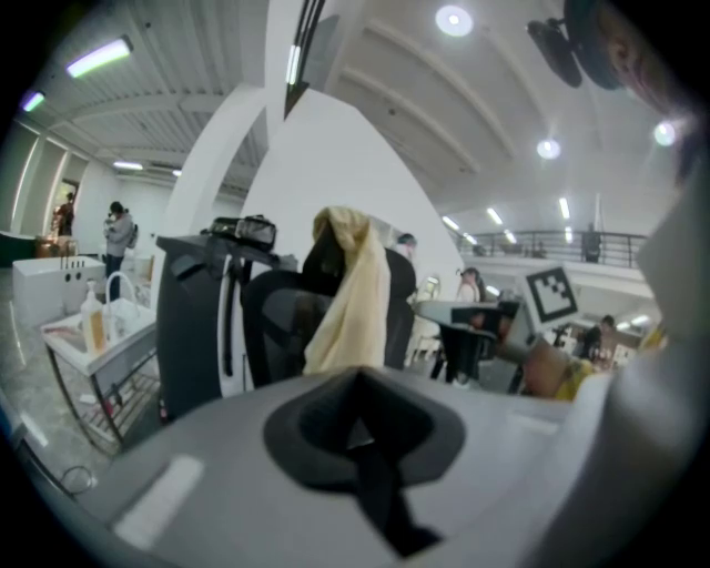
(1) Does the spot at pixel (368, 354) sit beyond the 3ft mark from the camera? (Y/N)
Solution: N
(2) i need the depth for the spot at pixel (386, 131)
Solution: Roughly 13.0ft
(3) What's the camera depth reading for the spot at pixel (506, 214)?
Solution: Roughly 13.3ft
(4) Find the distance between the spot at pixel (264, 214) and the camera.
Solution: Roughly 5.6ft
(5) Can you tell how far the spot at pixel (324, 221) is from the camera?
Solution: Roughly 1.1ft
